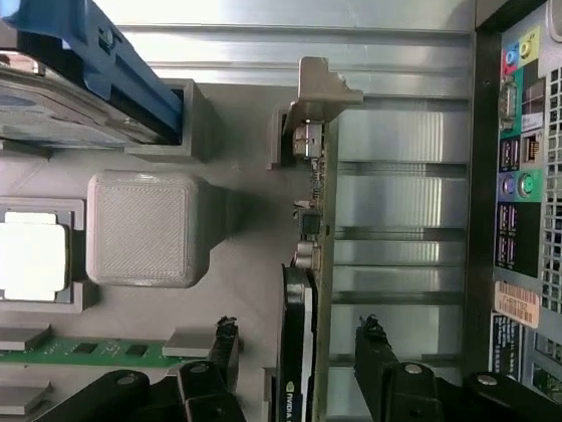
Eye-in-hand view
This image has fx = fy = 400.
> Does the spot at pixel (357, 272) lie farther from the camera than the spot at pixel (472, 390)?
yes
> Report the point-to-point distance between the spot at pixel (133, 91) and the spot at pixel (150, 334). Give it in m.
They're about 0.156 m apart.
> How far is the spot at pixel (185, 213) from me, looking through this camera (m)?
About 0.095 m from the camera.
> distance camera the spot at pixel (150, 334)
Give it in m.
0.237 m from the camera.
> What's the range from the camera to the spot at pixel (259, 312) (m)?
0.238 m.
> Which sits further from the lens, the spot at pixel (133, 91) or the spot at pixel (111, 234)?
The spot at pixel (133, 91) is further.
